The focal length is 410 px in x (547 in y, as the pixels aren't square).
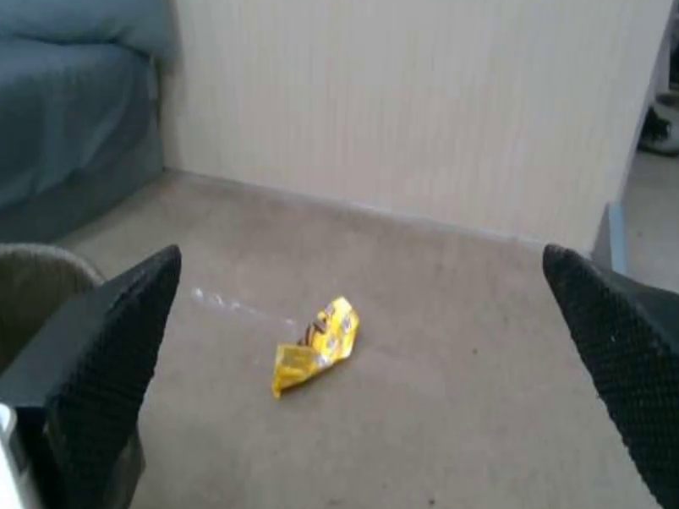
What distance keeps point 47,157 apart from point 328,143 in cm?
64.6

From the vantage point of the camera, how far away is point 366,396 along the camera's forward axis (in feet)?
2.139

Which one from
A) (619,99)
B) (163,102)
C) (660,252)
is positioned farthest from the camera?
(163,102)

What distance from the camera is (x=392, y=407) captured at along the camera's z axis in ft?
2.101

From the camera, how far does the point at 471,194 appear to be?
1.055m

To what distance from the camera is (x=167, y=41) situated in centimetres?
108.1

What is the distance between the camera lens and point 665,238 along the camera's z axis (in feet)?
3.561

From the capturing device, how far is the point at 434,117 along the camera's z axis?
1.012 meters

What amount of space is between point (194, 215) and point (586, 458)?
917mm

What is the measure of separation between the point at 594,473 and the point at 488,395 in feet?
0.510

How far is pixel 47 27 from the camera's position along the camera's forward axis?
990 millimetres

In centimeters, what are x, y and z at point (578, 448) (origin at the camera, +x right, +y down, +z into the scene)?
(34.4, 21.0, 60.3)

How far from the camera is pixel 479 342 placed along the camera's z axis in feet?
2.506

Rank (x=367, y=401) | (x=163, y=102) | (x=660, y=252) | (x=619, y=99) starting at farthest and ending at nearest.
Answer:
(x=163, y=102)
(x=660, y=252)
(x=619, y=99)
(x=367, y=401)

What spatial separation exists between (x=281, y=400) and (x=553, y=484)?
0.388 metres

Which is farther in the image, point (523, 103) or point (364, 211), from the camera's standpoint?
point (364, 211)

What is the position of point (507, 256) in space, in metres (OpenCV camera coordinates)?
(0.399, 0.004, 0.994)

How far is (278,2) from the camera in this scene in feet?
3.338

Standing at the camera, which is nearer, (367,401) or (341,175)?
(367,401)

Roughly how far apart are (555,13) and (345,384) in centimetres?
70.8

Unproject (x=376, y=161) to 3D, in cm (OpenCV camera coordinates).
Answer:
(9.7, -18.4, 109.6)

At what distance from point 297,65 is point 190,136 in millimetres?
391
